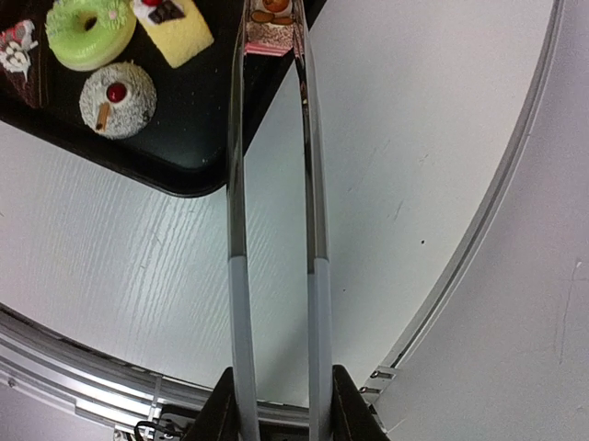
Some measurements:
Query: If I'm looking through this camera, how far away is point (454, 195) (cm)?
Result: 28.1cm.
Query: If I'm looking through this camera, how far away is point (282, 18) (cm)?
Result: 13.0cm.
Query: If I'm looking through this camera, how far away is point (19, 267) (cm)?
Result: 21.9cm.
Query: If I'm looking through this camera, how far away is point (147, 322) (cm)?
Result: 26.0cm.
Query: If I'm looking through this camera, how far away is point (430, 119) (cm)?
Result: 25.3cm.
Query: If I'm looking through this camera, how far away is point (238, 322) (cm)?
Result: 7.7cm.
